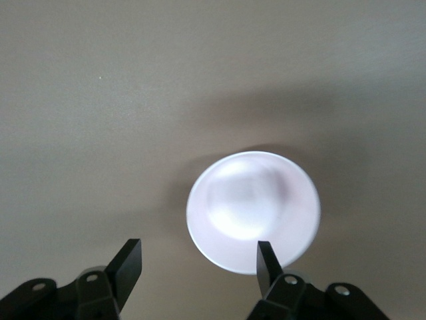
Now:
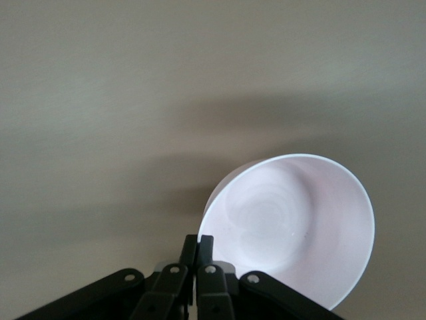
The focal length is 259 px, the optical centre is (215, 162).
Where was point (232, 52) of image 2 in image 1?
out of view
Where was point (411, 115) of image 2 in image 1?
out of view
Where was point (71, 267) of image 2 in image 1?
[175, 220]
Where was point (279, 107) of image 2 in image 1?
[373, 50]
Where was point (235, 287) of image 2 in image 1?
on the gripper
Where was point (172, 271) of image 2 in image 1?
on the gripper
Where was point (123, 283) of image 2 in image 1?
on the gripper
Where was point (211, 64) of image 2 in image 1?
[304, 13]
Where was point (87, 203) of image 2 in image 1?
[189, 158]
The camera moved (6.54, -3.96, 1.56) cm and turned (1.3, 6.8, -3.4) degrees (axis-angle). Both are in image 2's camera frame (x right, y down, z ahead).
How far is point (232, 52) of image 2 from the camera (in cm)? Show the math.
Same point in image 1: out of view, so can't triangulate
Depth by eye ≈ 23.4 cm
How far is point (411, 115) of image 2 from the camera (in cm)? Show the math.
Same point in image 1: out of view, so can't triangulate
Depth by eye ≈ 26.2 cm
